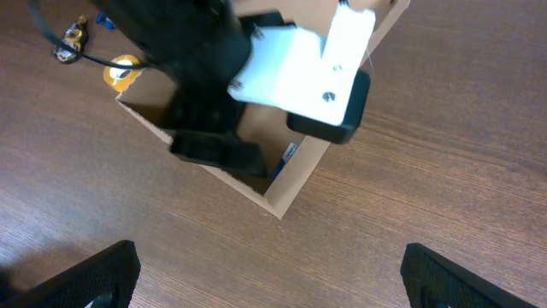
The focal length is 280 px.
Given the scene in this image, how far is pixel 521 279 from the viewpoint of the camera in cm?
25.6

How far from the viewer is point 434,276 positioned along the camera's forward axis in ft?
0.252

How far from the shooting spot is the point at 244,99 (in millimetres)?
170

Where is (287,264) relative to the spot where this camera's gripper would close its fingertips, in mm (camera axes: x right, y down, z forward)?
(18, 83, 196)

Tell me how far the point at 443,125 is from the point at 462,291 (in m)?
0.309

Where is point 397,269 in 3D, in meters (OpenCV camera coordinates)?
(0.126, 0.116, 0.274)

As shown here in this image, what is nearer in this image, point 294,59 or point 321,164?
point 294,59

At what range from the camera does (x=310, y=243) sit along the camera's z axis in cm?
29.6

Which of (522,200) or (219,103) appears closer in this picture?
(219,103)

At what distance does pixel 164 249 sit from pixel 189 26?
263mm

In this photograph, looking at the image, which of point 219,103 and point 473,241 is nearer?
point 219,103

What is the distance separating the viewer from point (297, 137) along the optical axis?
345mm

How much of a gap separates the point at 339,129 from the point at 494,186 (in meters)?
0.239

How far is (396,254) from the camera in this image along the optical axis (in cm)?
28.0

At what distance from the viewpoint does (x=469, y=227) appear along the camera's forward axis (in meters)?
0.279

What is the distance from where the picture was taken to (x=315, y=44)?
161mm

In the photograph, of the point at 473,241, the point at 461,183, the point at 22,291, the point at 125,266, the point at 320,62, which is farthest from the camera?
the point at 22,291

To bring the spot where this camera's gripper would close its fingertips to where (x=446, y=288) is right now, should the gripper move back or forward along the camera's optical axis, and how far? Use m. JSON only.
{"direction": "back", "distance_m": 0.023}

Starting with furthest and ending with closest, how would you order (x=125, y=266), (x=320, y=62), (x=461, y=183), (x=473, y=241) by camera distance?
(x=461, y=183) > (x=473, y=241) > (x=320, y=62) > (x=125, y=266)

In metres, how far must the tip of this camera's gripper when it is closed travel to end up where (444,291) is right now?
0.051

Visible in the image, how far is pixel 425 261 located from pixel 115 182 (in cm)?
37.2

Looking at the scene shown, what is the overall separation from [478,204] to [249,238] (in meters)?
0.245

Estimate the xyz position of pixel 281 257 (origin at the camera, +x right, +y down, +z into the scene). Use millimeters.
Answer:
(11, 111, 295)

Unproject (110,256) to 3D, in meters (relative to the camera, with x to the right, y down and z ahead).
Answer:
(-0.047, 0.030, 0.080)

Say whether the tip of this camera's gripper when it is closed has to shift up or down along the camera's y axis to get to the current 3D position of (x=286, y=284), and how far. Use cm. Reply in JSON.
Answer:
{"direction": "down", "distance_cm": 10.0}

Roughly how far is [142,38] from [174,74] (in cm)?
2.6

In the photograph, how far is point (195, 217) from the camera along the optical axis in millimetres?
325
